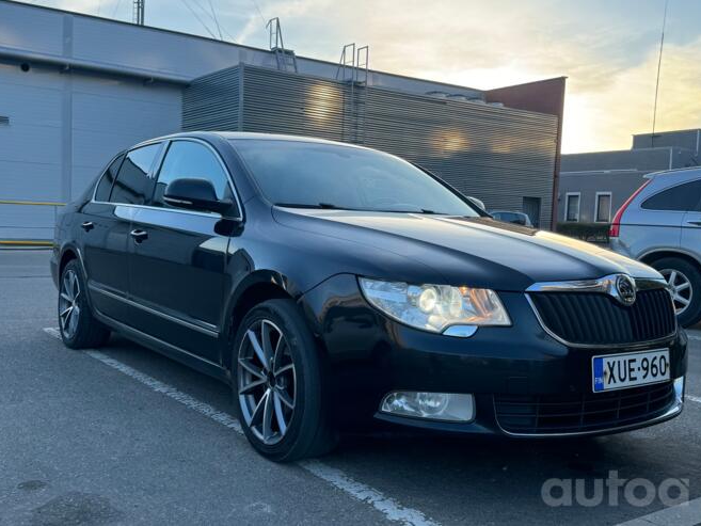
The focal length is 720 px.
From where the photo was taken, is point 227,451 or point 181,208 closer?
point 227,451

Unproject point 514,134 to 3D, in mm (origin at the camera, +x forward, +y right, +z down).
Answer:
(29588, 6719, -5240)

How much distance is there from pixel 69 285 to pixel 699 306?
639cm

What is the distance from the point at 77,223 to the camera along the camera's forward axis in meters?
5.72

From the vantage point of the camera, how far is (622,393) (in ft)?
9.97

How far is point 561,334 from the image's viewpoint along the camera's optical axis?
2.89m

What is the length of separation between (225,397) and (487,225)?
75.8 inches

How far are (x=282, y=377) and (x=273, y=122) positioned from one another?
767 inches

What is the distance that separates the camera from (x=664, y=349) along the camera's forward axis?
3.24 meters

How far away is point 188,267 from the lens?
4.05m

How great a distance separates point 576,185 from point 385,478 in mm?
45848

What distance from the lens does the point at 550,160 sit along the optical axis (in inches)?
1229

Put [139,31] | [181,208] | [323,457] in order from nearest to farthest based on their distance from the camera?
[323,457] → [181,208] → [139,31]

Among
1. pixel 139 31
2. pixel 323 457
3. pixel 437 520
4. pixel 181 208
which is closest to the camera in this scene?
pixel 437 520

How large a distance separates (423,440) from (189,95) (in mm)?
22121

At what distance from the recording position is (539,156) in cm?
3070

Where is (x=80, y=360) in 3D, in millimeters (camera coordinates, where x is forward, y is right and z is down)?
(5381, -2027, 729)

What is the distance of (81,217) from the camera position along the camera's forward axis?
568cm

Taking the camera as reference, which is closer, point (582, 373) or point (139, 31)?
point (582, 373)

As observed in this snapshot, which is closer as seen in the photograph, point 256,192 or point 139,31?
point 256,192

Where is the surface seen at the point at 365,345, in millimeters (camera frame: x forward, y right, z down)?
(2947, 61, 336)

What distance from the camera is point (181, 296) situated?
4134mm

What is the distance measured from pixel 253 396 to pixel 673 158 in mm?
47921
